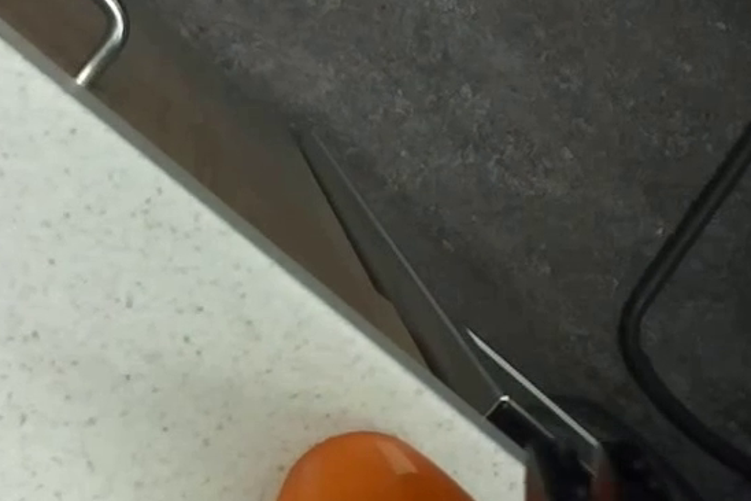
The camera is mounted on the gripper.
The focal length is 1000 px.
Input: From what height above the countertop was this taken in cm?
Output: ~27.8 cm.
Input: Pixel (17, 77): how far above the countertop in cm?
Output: ~0.0 cm.
